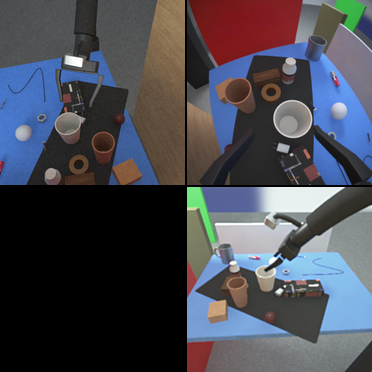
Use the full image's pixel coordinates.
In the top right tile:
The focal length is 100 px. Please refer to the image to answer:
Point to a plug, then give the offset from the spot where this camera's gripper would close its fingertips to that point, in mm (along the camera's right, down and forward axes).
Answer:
(282, 148), offset (1, 95, 107)

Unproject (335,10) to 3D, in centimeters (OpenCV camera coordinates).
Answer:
(61.1, -93.3, 75.1)

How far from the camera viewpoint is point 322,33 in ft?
3.698

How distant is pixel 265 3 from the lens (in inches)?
14.24

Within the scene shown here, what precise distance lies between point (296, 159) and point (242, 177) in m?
0.172

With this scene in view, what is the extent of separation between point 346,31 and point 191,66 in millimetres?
1547

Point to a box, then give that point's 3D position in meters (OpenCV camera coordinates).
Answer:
[300,167], at (0.052, 0.195, 0.207)

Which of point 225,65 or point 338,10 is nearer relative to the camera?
point 225,65

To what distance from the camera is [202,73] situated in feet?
3.501

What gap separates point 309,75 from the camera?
37.7 centimetres

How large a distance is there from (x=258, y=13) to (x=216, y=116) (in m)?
0.506

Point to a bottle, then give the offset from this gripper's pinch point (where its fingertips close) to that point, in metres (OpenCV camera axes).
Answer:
(289, 71), offset (0.022, -0.119, 0.157)

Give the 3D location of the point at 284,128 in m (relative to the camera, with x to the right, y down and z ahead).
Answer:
(0.012, 0.105, 0.282)

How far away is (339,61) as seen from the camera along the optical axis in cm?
57.7

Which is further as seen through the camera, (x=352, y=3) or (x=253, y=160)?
(x=352, y=3)

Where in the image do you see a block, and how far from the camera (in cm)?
(266,78), 31.8 cm

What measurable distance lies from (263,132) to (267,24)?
1.771 feet

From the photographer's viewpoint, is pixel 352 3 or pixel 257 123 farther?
pixel 352 3

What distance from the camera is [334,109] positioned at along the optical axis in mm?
275

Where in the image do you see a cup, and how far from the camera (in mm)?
[292,118], 296 mm

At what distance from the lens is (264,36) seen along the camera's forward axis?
1.791 feet

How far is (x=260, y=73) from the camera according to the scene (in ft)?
1.067

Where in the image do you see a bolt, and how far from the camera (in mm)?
(312, 106), 310 mm
